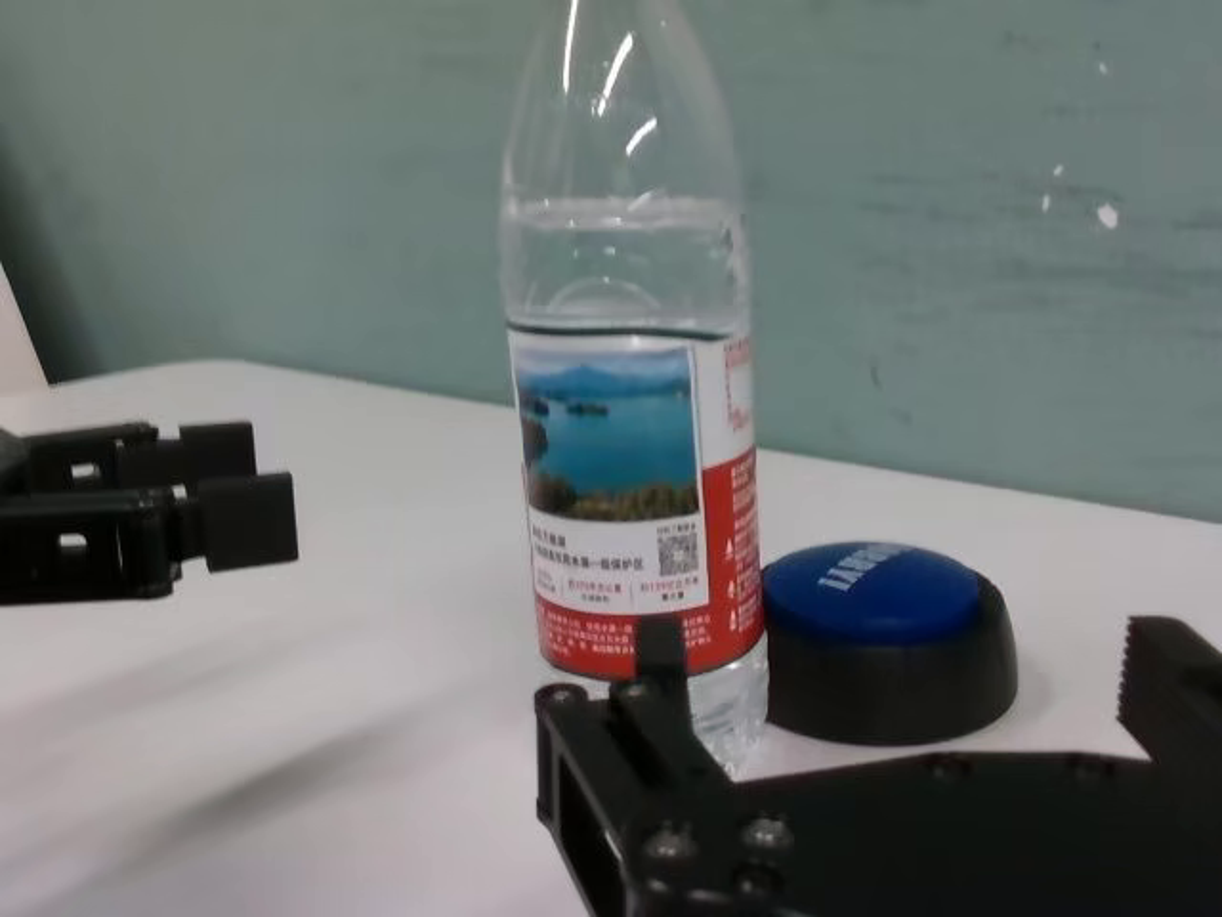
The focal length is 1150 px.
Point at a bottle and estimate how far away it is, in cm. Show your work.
Location: (625, 266)
Opposite edges: (515, 391), (752, 380)
Apparent size = √((752 − 515)² + (391 − 380)²) = 237 px
Actual size ≈ 6.0 cm
Distance from the camera = focal length × actual size / apparent size = 1150 × 6.0 / 237 = 29.1 cm
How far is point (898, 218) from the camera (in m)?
0.55
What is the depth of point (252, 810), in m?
0.32
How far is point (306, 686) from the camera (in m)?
0.39
